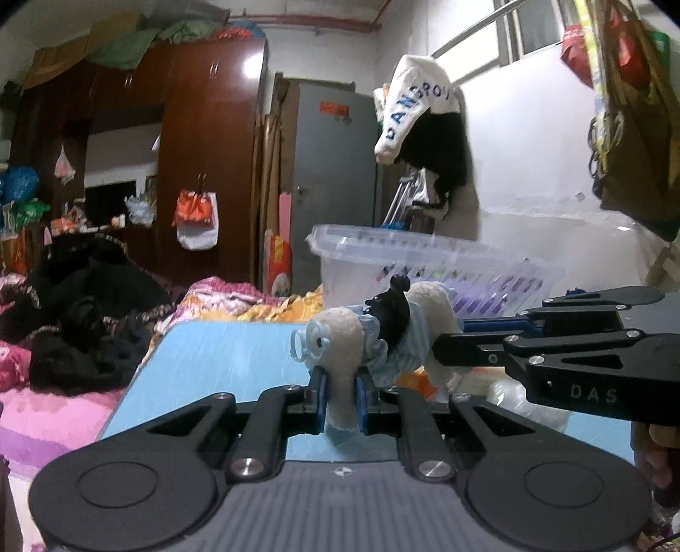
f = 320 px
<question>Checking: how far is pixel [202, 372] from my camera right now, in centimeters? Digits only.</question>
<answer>28.3</answer>
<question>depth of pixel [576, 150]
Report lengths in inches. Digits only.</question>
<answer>28.7</answer>
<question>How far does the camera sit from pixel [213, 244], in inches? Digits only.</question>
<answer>88.4</answer>
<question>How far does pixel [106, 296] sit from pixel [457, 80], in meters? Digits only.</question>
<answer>1.940</answer>
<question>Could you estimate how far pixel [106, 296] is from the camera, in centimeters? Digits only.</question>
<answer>93.2</answer>
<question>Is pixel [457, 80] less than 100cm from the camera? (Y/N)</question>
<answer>N</answer>
